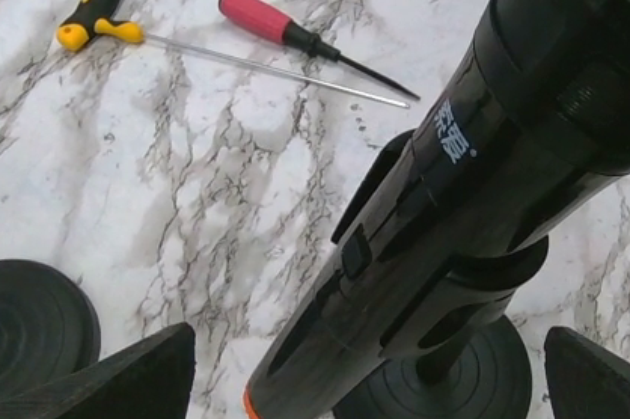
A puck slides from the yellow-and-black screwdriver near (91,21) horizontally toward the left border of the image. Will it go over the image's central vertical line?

No

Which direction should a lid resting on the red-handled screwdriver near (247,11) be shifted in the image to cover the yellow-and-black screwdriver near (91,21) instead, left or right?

Left

